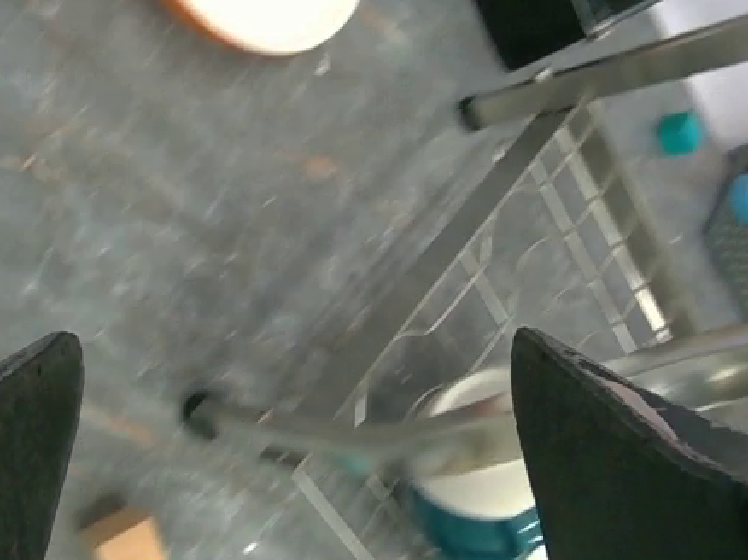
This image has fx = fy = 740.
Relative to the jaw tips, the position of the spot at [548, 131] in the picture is higher.
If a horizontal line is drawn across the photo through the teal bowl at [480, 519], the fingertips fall above it.
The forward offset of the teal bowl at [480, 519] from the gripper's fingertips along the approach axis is 29 mm.
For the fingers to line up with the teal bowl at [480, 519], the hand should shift 76 mm to the right.
